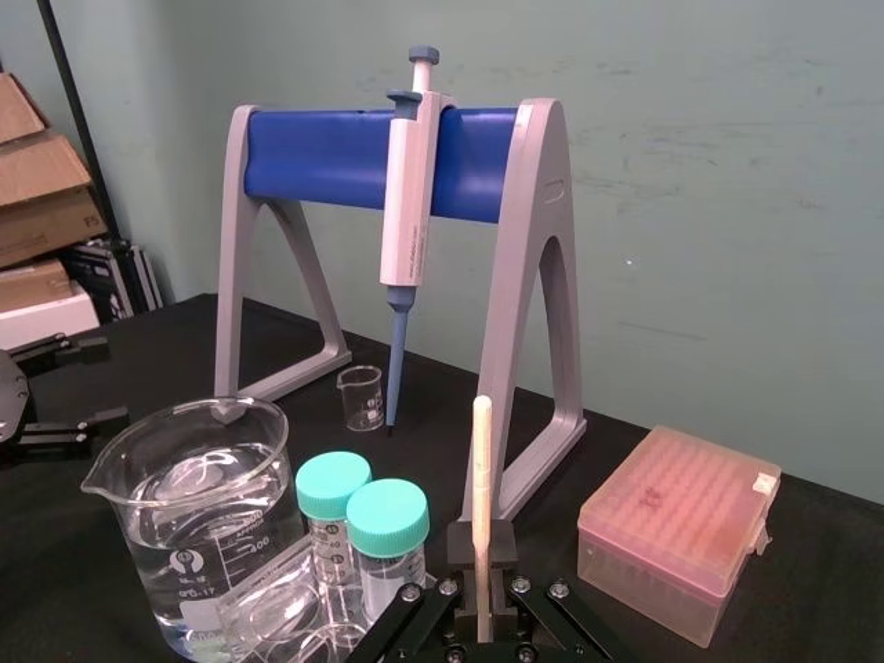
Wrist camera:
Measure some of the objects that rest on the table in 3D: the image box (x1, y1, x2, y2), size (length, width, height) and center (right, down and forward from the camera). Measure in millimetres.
1. pink pipette tip box: [577, 427, 780, 648]; [110, 85, 55]; [149, 123, 332] mm

